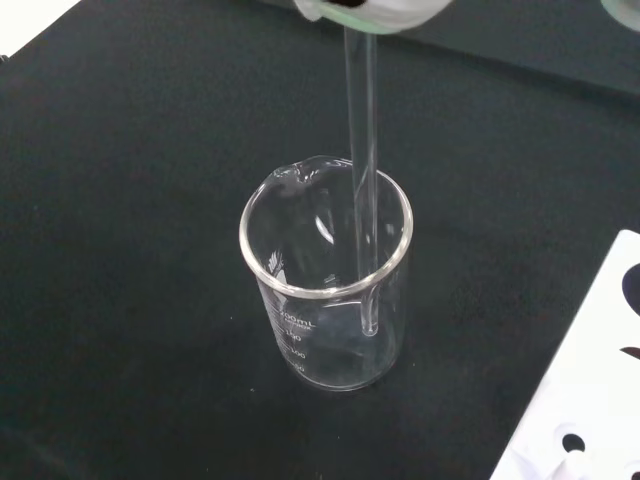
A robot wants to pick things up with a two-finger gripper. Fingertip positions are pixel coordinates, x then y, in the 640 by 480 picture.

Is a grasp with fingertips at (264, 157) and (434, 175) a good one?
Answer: No

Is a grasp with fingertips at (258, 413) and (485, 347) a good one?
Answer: No

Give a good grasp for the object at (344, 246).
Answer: [[225, 272], [432, 244]]

